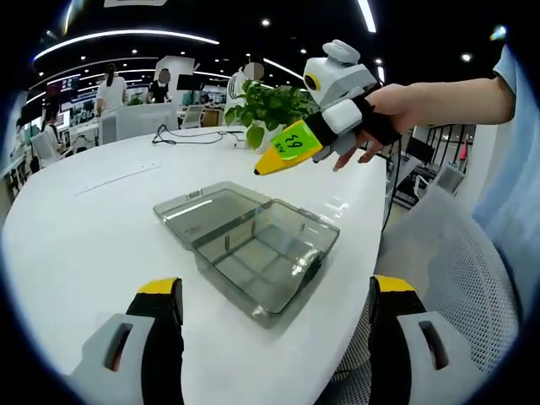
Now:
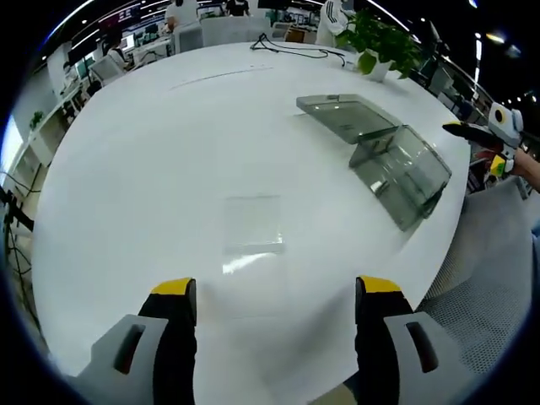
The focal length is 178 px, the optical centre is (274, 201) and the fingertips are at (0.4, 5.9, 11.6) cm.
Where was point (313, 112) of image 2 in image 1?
[164, 220]
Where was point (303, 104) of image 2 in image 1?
[158, 213]
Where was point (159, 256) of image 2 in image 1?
out of view
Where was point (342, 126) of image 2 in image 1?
[187, 230]
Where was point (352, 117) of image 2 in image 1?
[207, 214]
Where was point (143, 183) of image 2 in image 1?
out of view
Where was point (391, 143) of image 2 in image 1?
[258, 227]
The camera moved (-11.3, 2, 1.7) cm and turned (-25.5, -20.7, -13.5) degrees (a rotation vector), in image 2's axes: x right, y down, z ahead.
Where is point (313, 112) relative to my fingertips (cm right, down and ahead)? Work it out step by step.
In image 1: (164, 220)
Lens distortion: too large to triangulate
Depth ≈ 21.9 cm
Right of the camera ≈ 5.4 cm
Down from the camera ≈ -12.2 cm
From the fingertips = (right, down, depth) - fingertips = (5.4, -12.2, 21.9) - (0.4, 5.9, 11.6) = (5.0, -18.1, 10.3) cm
Between the fingers? no
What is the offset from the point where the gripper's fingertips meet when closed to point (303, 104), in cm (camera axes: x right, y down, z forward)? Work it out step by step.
In image 1: (158, 213)
Lens distortion: too large to triangulate
Depth ≈ 22.5 cm
Right of the camera ≈ 4.1 cm
Down from the camera ≈ -13.9 cm
From the fingertips = (right, down, depth) - fingertips = (4.1, -13.9, 22.5) - (0.4, 5.9, 11.6) = (3.7, -19.8, 10.9) cm
Between the fingers? no
